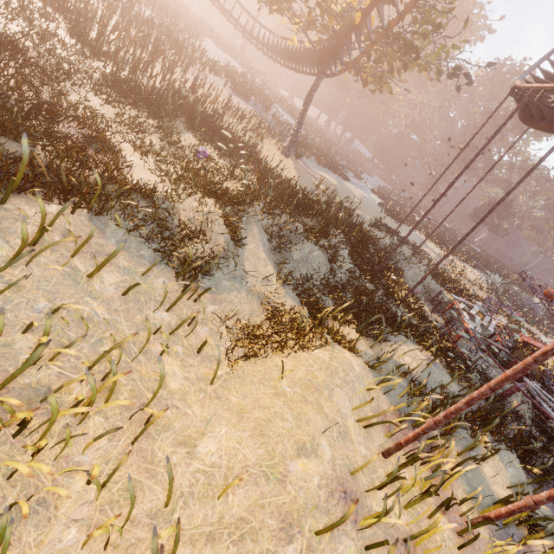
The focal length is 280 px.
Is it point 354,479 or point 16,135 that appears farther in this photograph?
point 16,135

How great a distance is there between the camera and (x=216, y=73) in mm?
24547

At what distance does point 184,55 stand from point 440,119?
7171 cm

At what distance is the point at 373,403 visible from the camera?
7496 millimetres

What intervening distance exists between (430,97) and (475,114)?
59.4 feet

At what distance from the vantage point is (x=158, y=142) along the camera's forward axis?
11070 millimetres

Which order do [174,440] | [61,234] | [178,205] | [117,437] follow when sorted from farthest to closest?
[178,205] → [61,234] → [174,440] → [117,437]

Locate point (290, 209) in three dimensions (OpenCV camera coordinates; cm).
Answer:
(60, -300, 1240)

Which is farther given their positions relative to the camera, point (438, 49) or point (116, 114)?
point (438, 49)

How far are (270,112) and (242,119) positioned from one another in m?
15.4

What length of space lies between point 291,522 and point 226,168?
13162 millimetres

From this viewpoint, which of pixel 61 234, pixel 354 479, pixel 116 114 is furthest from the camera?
pixel 116 114

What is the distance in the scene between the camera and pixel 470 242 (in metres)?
52.6

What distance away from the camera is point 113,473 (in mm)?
3449

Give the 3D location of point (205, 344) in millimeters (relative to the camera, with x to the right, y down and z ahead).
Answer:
(-1522, 1429, 5902)

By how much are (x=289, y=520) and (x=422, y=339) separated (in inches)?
403

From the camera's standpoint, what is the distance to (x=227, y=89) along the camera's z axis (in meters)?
24.7

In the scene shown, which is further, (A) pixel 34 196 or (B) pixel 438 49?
(B) pixel 438 49

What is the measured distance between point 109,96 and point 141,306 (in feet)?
30.3

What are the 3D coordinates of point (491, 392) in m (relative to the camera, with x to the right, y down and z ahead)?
(3.70, 2.00, 4.79)

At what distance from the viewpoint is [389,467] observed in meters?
6.00

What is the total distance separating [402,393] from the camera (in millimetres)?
8203

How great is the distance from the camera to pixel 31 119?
647cm
